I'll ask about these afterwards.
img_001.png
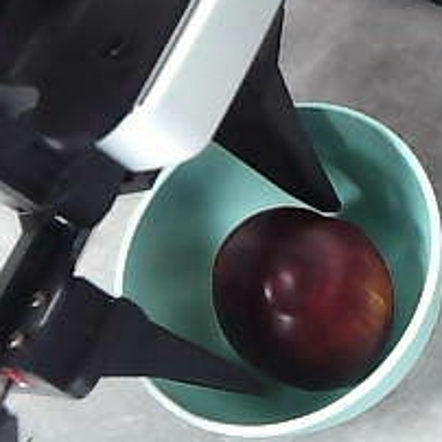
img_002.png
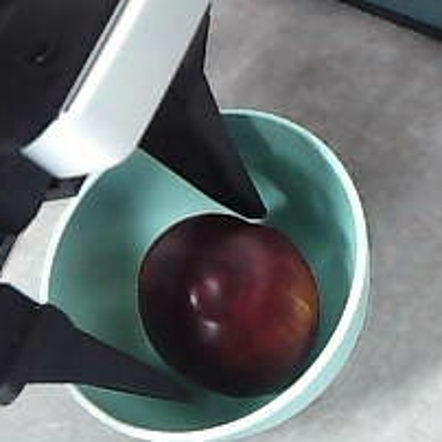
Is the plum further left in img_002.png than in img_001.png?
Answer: Yes
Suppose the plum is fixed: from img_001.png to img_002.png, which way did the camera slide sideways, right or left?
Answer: Right
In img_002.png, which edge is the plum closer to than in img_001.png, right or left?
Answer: Left
